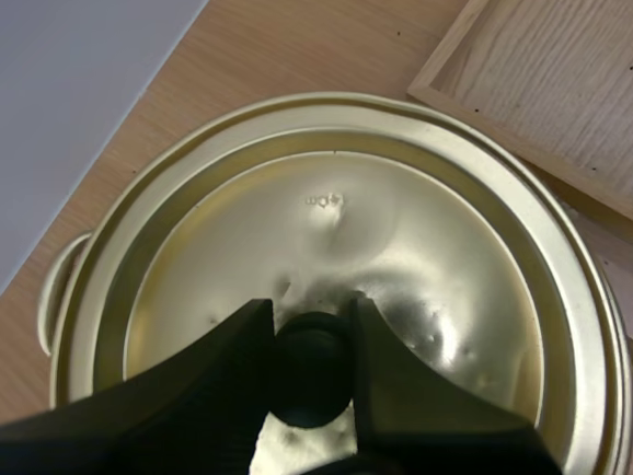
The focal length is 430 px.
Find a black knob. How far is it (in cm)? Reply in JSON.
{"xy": [311, 378], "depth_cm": 11.5}
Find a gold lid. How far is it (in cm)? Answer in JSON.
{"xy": [361, 223], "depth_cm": 14.0}
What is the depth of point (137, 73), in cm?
25.4
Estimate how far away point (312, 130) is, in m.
0.14
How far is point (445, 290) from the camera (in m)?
0.14
